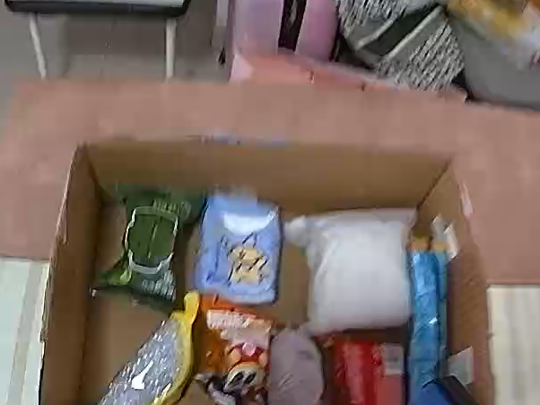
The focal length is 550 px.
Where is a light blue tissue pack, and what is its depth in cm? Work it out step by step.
Position in the image: (238, 247)
Edge pixels: (198, 241), (280, 257)
Size in pixels = √((280 − 198)² + (257 − 241)²) = 84 px
Physical size ≈ 7.8 cm
Depth = focal length × physical size / size in pixels = 550 × 7.8 / 84 = 51.1 cm
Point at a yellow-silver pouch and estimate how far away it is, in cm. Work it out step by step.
Position in the image: (145, 374)
Edge pixels: (136, 354), (181, 395)
Size in pixels = √((181 − 136)² + (395 − 354)²) = 61 px
Physical size ≈ 5.0 cm
Depth = focal length × physical size / size in pixels = 550 × 5.0 / 61 = 45.1 cm
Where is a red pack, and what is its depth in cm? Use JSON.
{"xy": [364, 381], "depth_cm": 42.5}
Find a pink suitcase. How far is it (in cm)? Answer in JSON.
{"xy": [289, 4], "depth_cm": 106.9}
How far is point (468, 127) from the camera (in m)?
0.60
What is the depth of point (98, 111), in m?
0.61
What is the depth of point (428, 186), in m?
0.49
